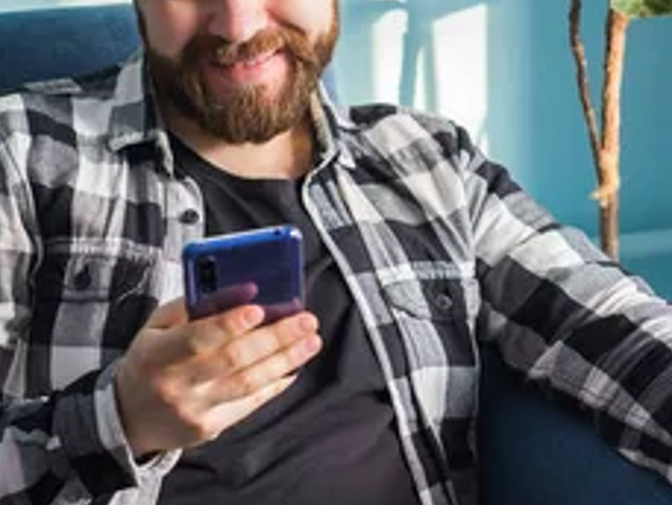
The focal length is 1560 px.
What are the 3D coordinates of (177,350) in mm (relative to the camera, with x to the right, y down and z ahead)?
(-105, 65, 1047)

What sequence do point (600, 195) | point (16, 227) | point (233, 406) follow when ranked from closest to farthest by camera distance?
point (233, 406)
point (16, 227)
point (600, 195)

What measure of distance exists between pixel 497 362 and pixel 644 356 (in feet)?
0.65

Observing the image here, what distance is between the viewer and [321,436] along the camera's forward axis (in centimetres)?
132

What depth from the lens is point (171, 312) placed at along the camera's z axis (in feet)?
3.57

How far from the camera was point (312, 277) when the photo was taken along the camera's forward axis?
138 cm

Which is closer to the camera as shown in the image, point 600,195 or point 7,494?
point 7,494

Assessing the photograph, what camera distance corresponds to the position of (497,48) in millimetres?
1886

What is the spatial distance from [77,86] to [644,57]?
831mm

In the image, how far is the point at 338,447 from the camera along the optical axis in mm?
1323

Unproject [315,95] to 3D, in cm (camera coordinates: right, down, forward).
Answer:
(-2, -14, 144)

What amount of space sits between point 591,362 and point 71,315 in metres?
0.44

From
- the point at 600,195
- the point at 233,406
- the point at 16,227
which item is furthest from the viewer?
the point at 600,195

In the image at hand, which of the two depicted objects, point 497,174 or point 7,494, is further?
point 497,174

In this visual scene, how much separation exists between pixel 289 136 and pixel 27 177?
257mm

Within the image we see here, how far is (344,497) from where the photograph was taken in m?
1.31

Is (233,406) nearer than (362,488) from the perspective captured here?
Yes

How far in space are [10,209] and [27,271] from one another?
0.18ft

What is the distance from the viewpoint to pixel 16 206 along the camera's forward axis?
51.8 inches

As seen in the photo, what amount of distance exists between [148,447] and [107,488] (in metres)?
0.05

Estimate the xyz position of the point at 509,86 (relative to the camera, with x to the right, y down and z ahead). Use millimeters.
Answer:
(213, -204, 1907)

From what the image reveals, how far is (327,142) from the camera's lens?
4.70ft

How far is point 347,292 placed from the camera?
138cm
